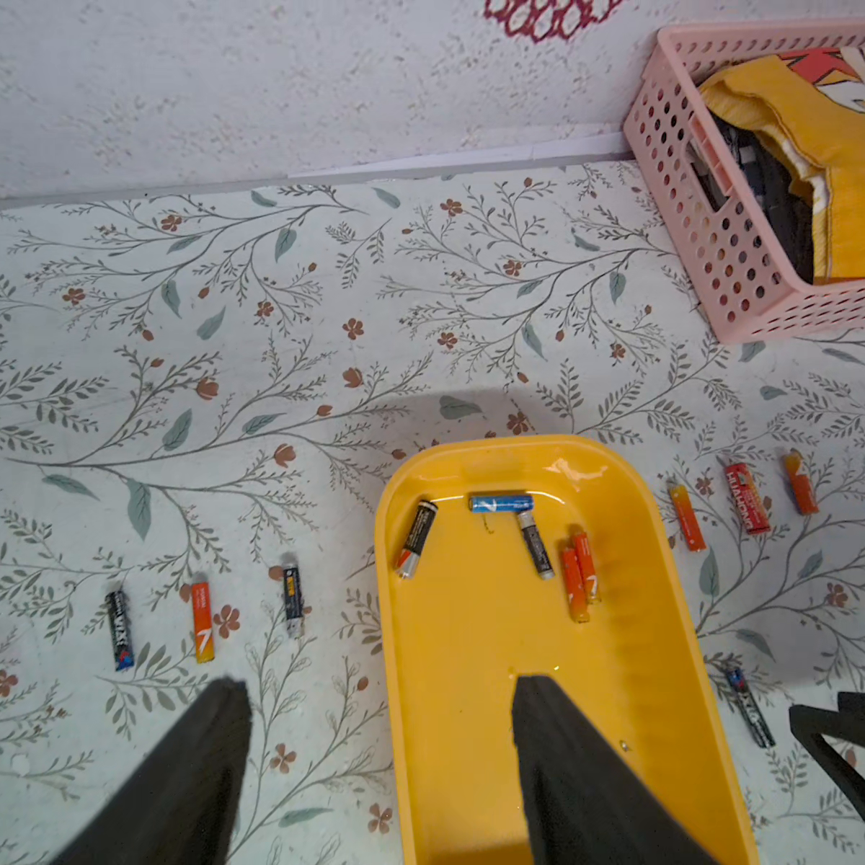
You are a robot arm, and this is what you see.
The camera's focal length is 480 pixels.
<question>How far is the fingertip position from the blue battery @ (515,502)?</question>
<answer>243 mm</answer>
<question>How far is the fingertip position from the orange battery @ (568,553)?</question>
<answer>250 mm</answer>
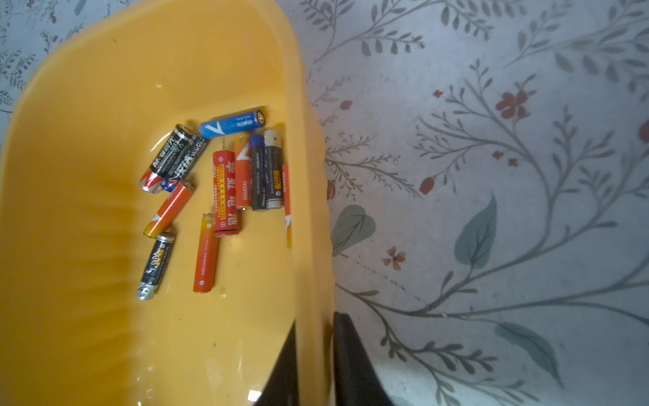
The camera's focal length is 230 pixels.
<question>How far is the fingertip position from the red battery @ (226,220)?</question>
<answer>78 mm</answer>
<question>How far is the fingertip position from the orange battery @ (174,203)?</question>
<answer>122 mm</answer>
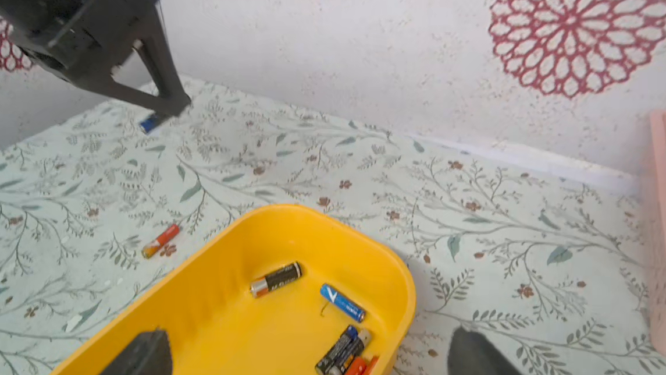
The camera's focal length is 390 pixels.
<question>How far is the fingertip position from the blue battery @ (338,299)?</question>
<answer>261 mm</answer>
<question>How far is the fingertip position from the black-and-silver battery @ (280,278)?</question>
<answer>279 mm</answer>
